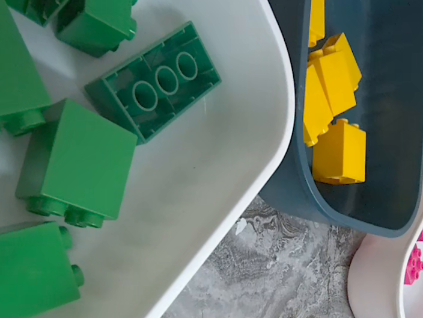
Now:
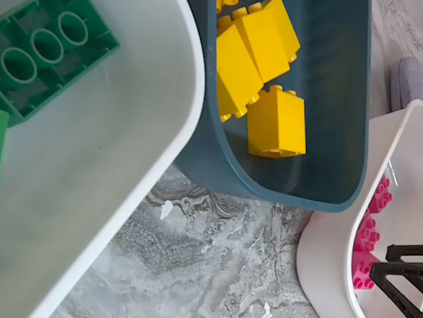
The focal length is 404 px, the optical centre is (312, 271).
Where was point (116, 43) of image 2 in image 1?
[219, 78]
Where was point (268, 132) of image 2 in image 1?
[333, 161]
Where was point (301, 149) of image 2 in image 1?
[361, 177]
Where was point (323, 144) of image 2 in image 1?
[378, 174]
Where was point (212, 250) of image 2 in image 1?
[276, 266]
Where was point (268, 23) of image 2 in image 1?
[341, 63]
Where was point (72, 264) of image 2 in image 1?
[185, 267]
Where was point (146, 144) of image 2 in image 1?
[241, 166]
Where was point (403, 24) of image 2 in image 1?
out of view
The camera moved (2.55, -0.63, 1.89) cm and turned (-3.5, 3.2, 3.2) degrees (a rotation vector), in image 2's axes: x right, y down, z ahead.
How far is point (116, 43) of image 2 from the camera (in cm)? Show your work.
Same point in image 1: (219, 78)
Lens distortion: small, but non-square pixels can throw off triangulation
Depth by eye ≈ 20.1 cm
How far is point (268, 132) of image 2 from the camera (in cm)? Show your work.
Same point in image 1: (333, 161)
Lens distortion: small, but non-square pixels can throw off triangulation
Depth by eye ≈ 29.5 cm
